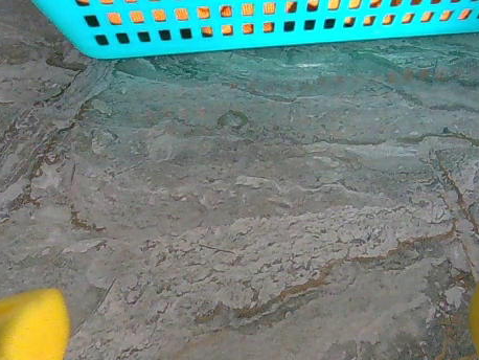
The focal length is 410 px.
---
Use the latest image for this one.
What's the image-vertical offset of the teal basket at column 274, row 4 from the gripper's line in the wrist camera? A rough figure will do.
Viewed through the wrist-mounted camera, the teal basket at column 274, row 4 is displaced vertically from the gripper's boresight by 5 cm up.
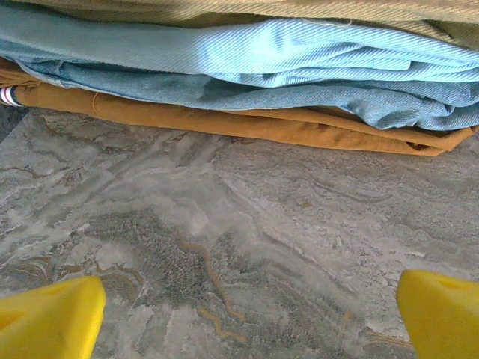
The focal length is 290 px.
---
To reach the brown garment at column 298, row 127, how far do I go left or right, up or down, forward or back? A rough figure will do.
In the end effector's own frame, reaching the brown garment at column 298, row 127 takes a move of 4 cm to the right, 2 cm up and 13 cm forward.
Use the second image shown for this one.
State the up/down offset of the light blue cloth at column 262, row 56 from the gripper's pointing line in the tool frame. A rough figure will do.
In the end effector frame, the vertical misalignment between the approach axis and the light blue cloth at column 262, row 56 is 6 cm up.
